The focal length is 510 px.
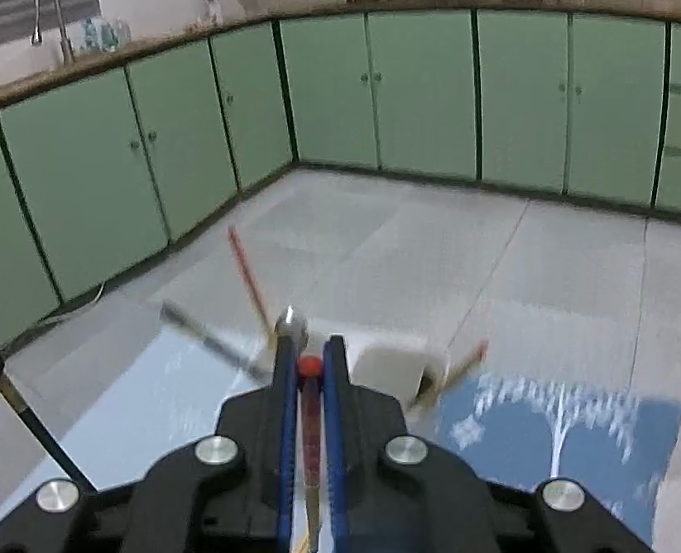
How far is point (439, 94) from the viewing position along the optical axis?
192.5 cm

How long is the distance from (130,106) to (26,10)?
74.9 centimetres

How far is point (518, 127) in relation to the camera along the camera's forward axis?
182.8 cm

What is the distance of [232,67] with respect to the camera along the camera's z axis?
1.966 metres

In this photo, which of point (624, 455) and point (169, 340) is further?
point (169, 340)

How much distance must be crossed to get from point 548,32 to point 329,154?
1.185 m

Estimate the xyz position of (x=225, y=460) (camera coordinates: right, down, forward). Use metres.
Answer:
(-0.018, 0.029, 0.075)

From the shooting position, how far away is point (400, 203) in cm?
206.6

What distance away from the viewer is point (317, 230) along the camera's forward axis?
194.3 centimetres

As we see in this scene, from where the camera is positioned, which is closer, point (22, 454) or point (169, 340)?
point (169, 340)

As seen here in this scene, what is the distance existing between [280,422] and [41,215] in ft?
5.339

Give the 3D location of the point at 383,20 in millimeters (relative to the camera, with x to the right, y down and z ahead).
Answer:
(186, -1027, 1859)

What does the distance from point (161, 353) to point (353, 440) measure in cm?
57.3

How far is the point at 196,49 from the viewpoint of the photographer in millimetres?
1771

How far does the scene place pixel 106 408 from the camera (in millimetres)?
530

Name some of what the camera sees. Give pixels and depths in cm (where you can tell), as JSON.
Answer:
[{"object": "metal handle", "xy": [208, 338]}, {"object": "red-topped chopstick", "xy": [309, 433]}, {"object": "tan stick", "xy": [463, 367]}, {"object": "white holder", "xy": [395, 371], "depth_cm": 40.3}, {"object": "red stick", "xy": [250, 280]}]

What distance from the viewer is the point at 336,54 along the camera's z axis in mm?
2058

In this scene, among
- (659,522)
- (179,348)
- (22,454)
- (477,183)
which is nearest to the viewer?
(179,348)
